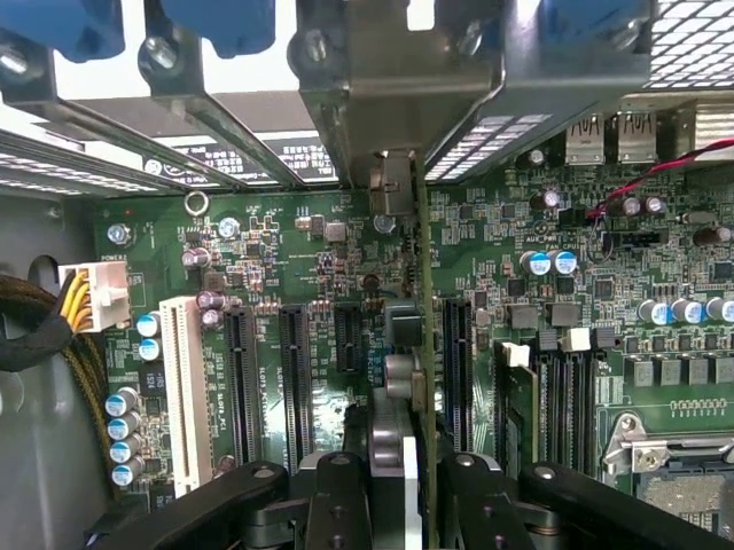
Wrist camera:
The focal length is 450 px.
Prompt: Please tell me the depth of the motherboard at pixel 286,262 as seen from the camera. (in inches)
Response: 6.7

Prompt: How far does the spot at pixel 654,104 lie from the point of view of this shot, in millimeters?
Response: 140

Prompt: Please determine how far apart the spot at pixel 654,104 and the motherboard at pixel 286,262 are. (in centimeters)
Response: 13.3

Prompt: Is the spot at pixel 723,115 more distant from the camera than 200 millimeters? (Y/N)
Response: N

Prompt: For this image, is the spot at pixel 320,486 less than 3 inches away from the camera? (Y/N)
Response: N

